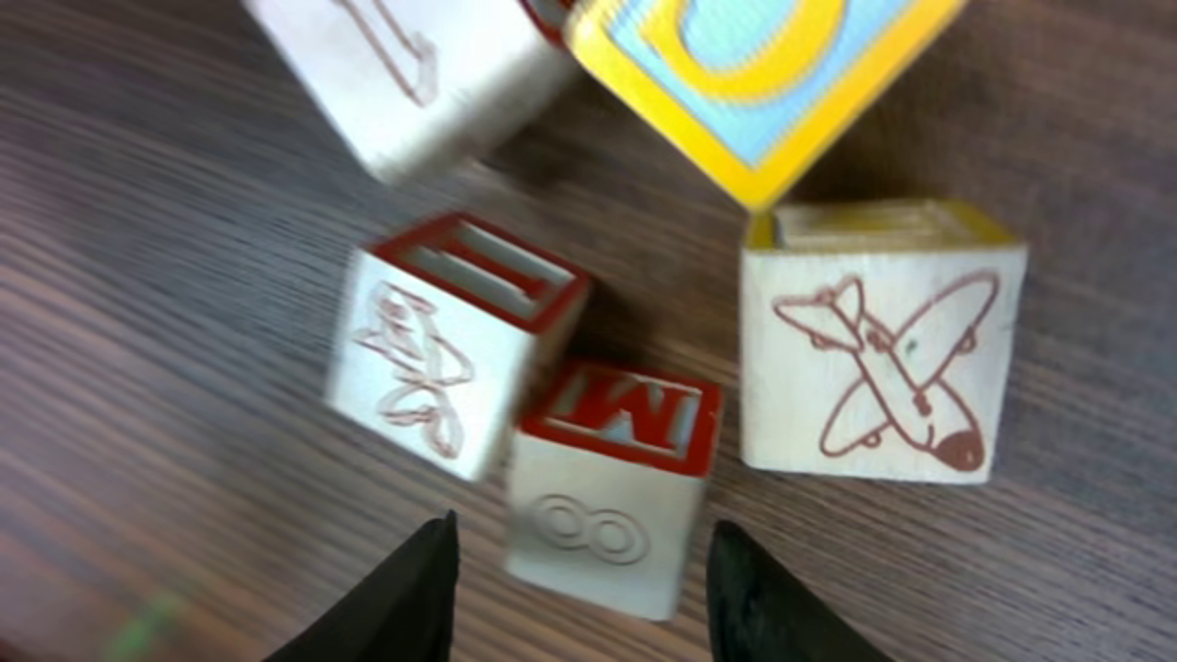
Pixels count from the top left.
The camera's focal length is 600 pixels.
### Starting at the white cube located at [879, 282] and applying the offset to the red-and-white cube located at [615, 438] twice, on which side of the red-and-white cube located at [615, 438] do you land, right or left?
left

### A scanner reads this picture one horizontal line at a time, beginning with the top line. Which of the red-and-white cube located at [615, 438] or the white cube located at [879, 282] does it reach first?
the white cube

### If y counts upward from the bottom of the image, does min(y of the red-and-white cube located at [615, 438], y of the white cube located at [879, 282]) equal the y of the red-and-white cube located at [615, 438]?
yes

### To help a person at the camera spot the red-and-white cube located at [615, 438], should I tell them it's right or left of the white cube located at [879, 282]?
left

